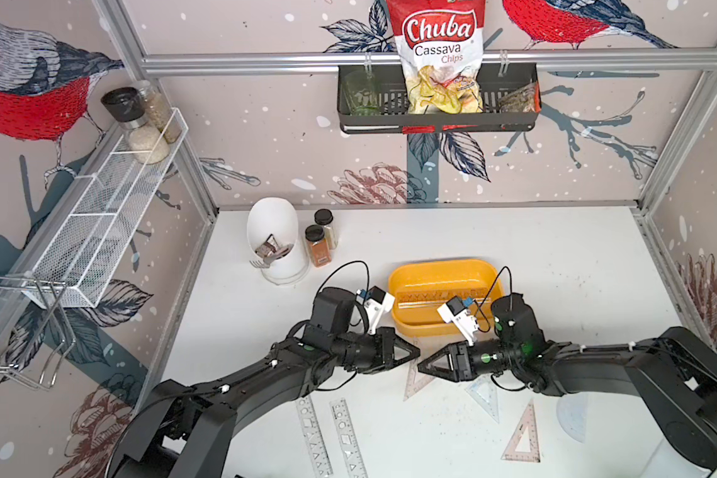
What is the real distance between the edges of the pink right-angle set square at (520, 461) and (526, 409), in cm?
9.4
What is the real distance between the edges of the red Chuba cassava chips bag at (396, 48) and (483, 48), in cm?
16.3
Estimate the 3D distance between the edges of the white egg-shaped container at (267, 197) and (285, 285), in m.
0.210
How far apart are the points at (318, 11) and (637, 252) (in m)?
0.918
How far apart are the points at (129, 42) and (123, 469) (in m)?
0.806
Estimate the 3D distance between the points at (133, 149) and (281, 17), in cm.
37.8
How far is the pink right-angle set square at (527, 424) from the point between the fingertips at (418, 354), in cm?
24.8
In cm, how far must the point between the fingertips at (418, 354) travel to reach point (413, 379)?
4.6
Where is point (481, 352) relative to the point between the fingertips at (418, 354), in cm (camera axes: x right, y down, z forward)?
10.7, -1.4, -5.1
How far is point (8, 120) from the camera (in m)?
0.674
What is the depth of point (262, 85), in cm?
102.6
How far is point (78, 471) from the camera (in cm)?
78.8
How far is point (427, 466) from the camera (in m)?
0.819
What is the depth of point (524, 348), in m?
0.736
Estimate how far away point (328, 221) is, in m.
1.077
